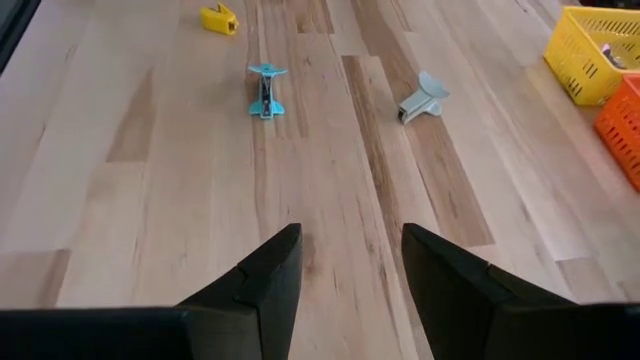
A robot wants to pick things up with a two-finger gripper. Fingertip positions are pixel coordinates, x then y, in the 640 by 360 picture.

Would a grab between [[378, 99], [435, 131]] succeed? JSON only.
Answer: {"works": true}

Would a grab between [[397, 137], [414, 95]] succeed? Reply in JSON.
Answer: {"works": false, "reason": "finger_hits_object"}

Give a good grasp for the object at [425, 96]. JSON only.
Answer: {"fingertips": [[389, 117], [445, 101]]}

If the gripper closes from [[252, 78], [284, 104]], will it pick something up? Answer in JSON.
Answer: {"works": true}

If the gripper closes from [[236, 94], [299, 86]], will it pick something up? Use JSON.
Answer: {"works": true}

